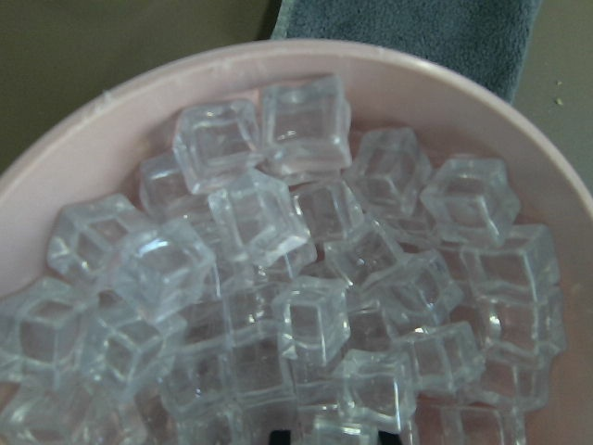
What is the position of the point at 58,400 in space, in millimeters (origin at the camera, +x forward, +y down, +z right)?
(127, 53, -71)

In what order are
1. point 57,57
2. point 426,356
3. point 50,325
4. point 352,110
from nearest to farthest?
point 50,325, point 352,110, point 426,356, point 57,57

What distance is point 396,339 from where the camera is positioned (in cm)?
16.4

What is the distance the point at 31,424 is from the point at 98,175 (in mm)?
75

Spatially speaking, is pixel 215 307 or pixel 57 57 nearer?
pixel 215 307

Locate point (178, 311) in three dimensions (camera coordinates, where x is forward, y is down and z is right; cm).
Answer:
(14.1, 2.9, -3.9)

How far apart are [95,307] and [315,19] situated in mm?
152

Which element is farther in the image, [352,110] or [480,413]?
[480,413]

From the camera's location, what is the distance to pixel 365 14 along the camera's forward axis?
0.20 metres

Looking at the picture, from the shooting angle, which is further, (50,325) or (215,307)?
(215,307)

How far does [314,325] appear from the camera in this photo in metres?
0.15

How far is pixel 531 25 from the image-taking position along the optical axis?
214 millimetres

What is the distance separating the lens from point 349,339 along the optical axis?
0.17m

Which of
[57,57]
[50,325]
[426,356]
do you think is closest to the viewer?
[50,325]

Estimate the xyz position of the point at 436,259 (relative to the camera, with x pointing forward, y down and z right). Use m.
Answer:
(0.159, 0.014, 0.052)

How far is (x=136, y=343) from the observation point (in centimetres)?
12.9

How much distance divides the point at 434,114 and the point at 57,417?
145mm

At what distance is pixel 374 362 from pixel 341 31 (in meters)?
0.15

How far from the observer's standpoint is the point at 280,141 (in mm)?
128

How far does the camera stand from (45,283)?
13.1cm

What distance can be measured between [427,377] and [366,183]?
0.254 ft

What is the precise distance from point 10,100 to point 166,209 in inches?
4.03

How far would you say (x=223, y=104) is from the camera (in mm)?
127
